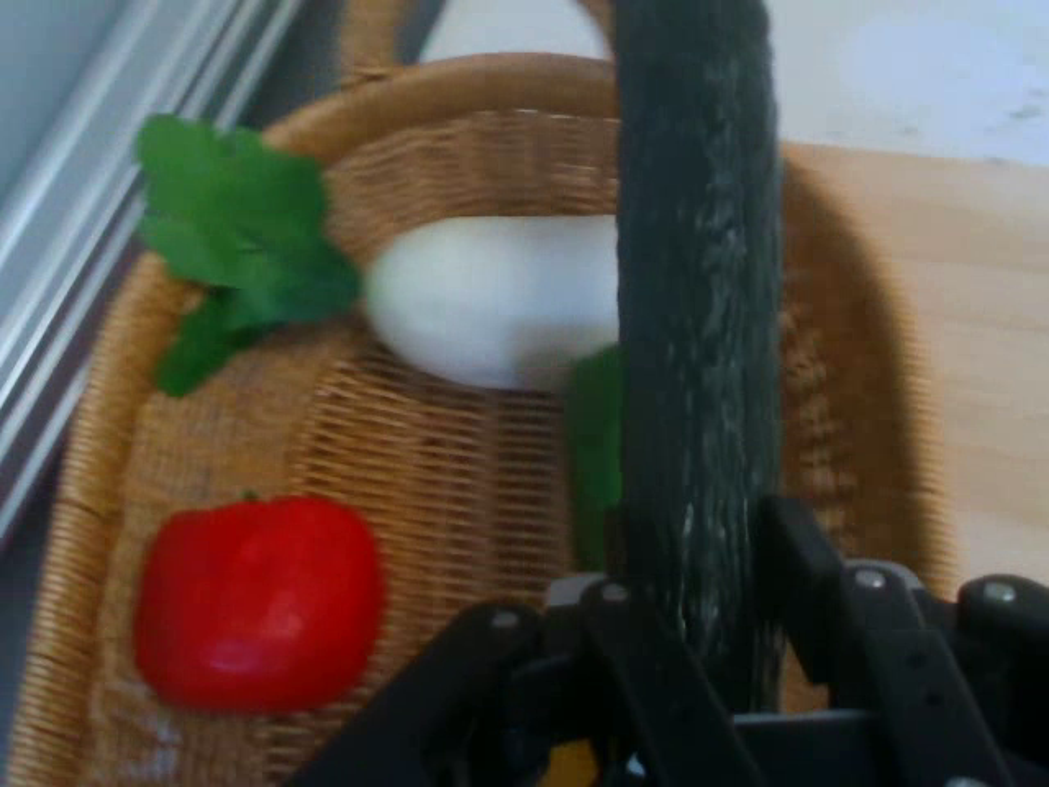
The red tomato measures 71 mm across.
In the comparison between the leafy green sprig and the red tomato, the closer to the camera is the red tomato.
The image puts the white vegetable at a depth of 315 mm.
